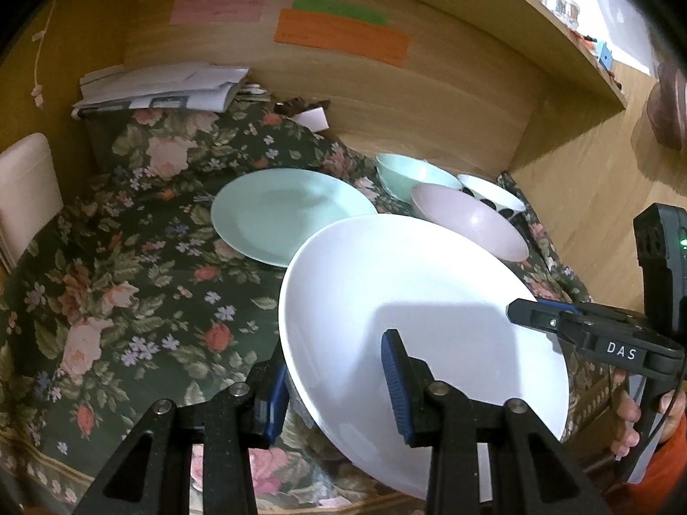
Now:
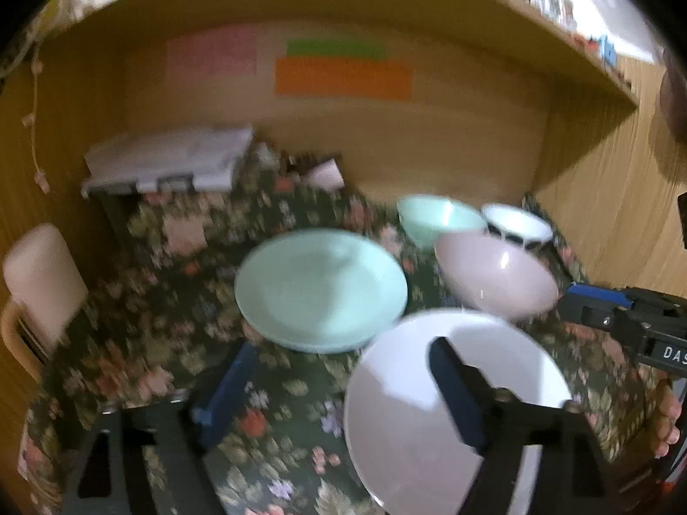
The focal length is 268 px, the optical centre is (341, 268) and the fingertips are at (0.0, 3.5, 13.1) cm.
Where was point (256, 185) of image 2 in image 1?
[245, 114]
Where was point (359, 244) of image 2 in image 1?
[337, 186]
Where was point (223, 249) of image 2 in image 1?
[202, 177]
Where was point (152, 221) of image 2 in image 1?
[138, 141]
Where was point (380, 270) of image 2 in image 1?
[355, 209]
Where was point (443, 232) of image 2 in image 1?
[420, 183]
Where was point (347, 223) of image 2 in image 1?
[326, 166]
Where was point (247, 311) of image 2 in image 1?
[222, 230]
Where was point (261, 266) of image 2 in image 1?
[238, 194]
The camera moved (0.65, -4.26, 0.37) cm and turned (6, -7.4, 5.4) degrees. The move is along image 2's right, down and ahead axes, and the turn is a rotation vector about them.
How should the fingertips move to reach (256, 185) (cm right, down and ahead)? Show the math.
In image 1: (245, 114)
Lens distortion: too large to triangulate
Estimated depth ≈ 27.2 cm
Right of the camera ≈ -9.3 cm
Down from the camera ≈ -9.1 cm
From the fingertips = (right, down, depth) − fingertips = (-9.3, -9.1, 27.2) − (0.0, 3.5, 13.1) = (-9.3, -12.6, 14.1) cm
Would closing now pinch that exact spot? no
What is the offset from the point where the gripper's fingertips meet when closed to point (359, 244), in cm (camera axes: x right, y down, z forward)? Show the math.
In image 1: (337, 186)
Lens distortion: too large to triangulate
Estimated depth ≈ 33.7 cm
Right of the camera = (x − centre x) × depth / focal length = (359 − 341) × 33.7 / 268 = 2.3 cm
Down from the camera = (y − centre y) × depth / focal length = (244 − 268) × 33.7 / 268 = -3.0 cm
From the fingertips = (right, down, depth) − fingertips = (2.3, -3.0, 33.7) − (0.0, 3.5, 13.1) = (2.3, -6.5, 20.6) cm
Would closing now pinch that exact spot? no
